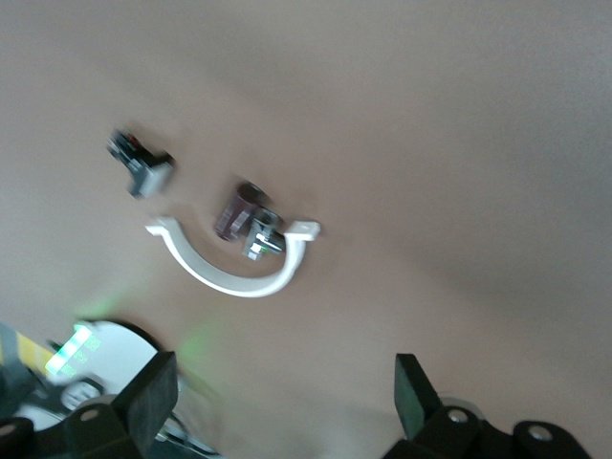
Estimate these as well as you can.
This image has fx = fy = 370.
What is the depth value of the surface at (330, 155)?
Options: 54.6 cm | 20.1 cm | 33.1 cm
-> 33.1 cm
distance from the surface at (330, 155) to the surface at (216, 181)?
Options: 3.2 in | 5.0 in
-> 5.0 in
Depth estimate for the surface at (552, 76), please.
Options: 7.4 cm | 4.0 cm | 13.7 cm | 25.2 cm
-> 25.2 cm
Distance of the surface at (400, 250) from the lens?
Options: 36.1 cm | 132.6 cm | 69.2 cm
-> 36.1 cm
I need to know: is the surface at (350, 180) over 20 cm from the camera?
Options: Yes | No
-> Yes
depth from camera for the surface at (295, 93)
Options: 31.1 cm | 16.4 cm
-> 31.1 cm
